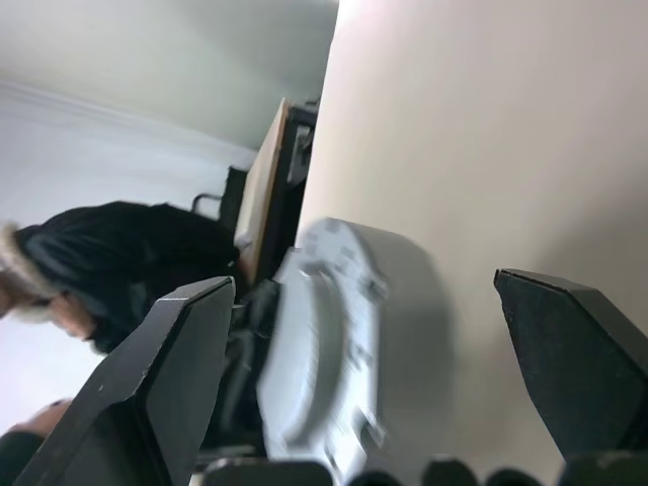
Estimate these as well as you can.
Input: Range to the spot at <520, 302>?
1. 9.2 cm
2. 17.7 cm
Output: 1
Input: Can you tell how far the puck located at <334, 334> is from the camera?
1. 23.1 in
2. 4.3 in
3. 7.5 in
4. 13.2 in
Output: 2
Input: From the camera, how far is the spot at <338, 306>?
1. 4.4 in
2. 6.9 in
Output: 1
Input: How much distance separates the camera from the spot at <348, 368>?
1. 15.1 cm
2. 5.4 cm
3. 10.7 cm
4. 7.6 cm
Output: 3
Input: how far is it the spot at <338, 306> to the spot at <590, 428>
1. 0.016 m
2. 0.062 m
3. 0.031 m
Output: 2
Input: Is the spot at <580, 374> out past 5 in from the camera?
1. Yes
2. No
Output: 2
